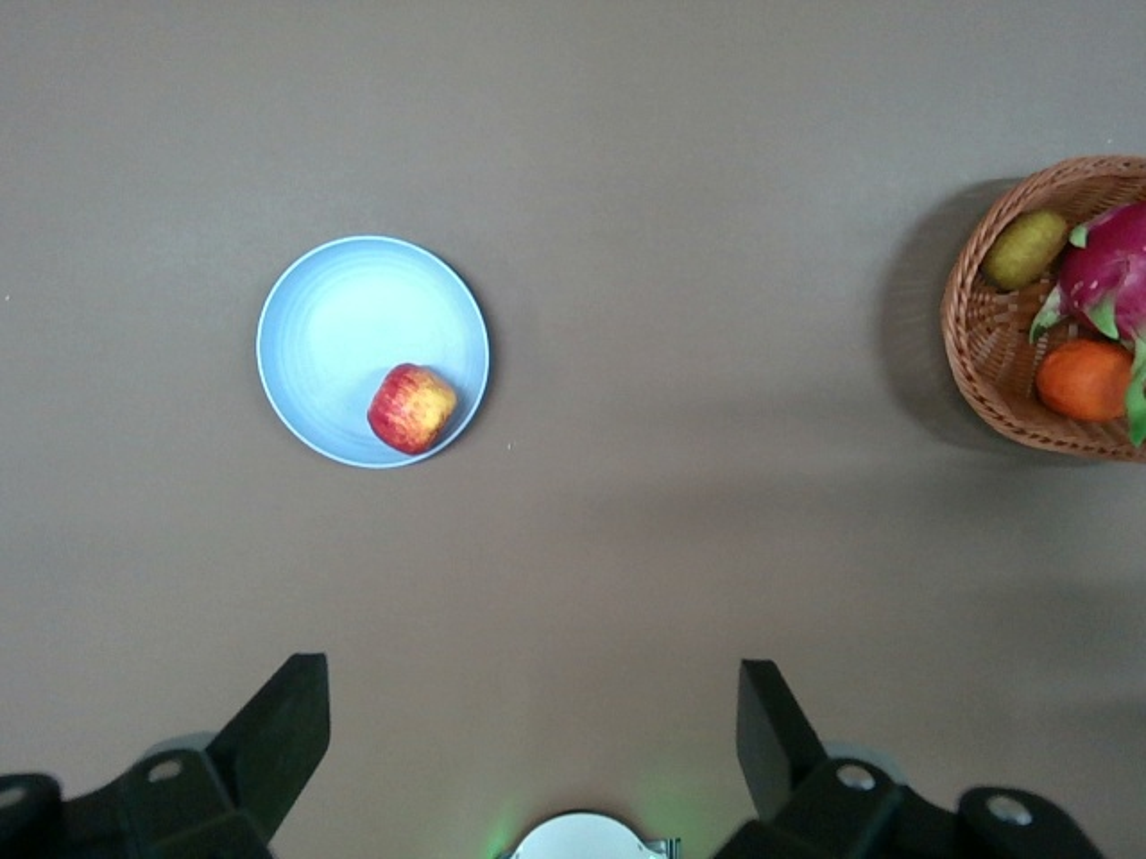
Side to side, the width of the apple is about 6.1 centimetres.
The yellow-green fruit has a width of 4.7 centimetres.
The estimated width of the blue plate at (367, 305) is 19.9 centimetres.
